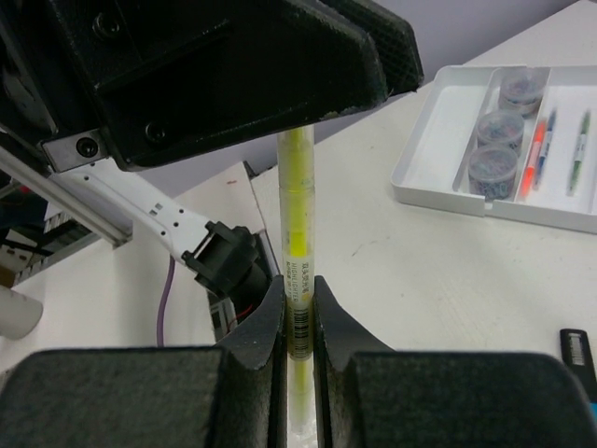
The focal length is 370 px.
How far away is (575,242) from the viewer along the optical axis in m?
0.437

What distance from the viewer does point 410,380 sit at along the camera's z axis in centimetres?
3.2

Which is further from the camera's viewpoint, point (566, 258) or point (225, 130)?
point (566, 258)

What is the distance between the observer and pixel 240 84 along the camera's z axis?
8.2 cm

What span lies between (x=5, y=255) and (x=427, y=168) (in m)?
2.542

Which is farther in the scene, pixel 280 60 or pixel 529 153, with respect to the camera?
pixel 529 153

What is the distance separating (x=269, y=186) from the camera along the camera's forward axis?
27.14 inches

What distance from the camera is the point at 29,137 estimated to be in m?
0.105

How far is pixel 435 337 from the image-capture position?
0.438m

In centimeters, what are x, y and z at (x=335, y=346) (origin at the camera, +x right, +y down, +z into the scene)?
(0.6, 2.5, 7.7)

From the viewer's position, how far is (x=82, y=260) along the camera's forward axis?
0.764 metres

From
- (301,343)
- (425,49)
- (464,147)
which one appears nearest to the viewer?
(301,343)

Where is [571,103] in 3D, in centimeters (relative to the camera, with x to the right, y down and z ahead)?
(39.4, -18.8, 53.7)

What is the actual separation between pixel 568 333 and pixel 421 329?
15.1 cm

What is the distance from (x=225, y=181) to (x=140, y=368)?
71.7 cm

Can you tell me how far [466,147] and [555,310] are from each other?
245 mm

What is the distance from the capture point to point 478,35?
69.3cm
